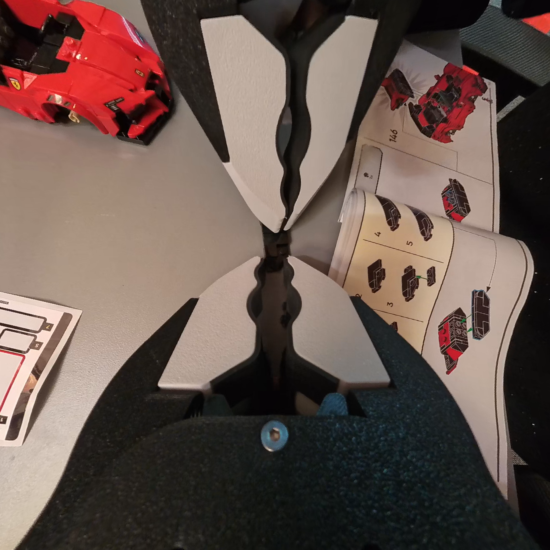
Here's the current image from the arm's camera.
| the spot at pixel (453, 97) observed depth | 206 mm |
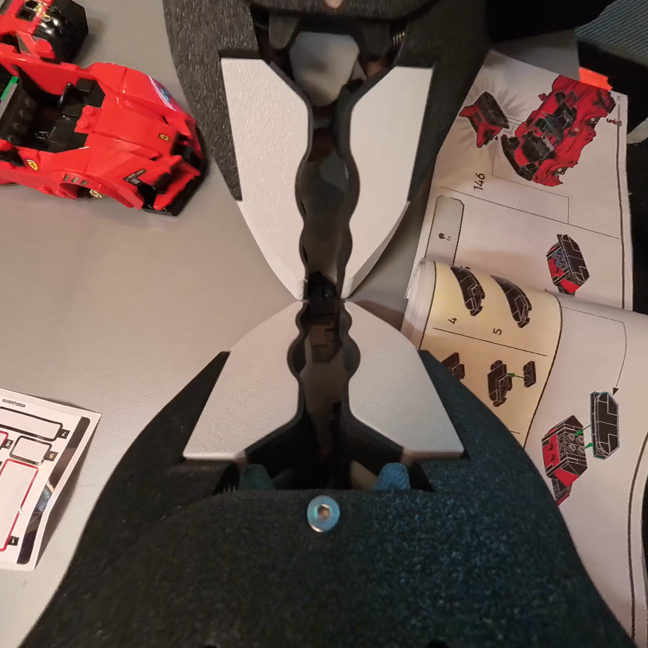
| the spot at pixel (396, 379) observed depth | 83 mm |
